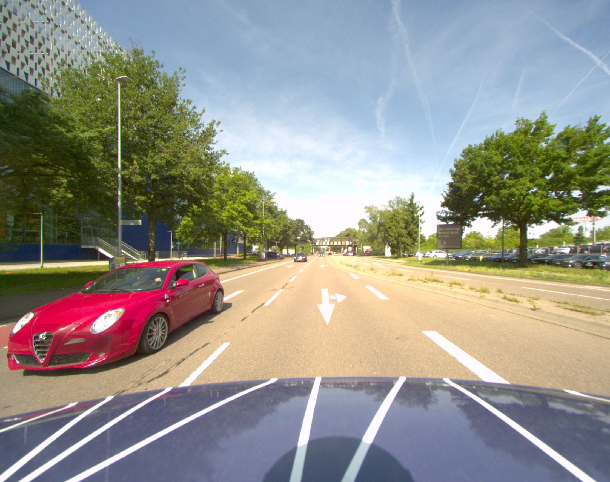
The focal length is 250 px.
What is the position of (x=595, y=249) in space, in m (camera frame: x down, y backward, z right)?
(1.17, -31.89, 39.84)

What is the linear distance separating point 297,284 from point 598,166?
22.2 metres

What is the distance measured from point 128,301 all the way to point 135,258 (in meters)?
33.9

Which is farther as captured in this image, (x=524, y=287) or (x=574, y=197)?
(x=574, y=197)

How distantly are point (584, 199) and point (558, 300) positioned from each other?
20504 mm

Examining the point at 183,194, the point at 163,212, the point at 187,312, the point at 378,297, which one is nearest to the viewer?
the point at 187,312

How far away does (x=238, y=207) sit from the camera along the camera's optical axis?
3345 cm

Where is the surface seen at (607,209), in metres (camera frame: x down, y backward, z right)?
(-2.65, -19.84, 25.73)

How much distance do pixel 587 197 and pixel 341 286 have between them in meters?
25.2

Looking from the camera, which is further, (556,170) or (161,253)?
(161,253)

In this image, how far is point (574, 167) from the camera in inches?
695

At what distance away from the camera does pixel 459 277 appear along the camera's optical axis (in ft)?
51.3

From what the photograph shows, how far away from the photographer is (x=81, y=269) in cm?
2059

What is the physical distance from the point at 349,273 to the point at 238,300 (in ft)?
33.8

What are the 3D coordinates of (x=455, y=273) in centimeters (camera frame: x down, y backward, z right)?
(267, -1980, 1252)

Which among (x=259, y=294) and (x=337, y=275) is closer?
(x=259, y=294)

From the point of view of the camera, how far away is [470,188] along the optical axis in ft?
69.8

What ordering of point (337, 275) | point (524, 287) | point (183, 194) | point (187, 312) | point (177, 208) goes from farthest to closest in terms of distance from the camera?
point (177, 208) → point (183, 194) → point (337, 275) → point (524, 287) → point (187, 312)

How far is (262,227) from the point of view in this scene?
43.7 meters

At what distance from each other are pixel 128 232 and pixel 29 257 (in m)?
12.4

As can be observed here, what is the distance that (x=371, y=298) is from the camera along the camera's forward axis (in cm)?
834

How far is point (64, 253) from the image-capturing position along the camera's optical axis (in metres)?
28.4

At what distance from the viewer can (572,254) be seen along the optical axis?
34.9m
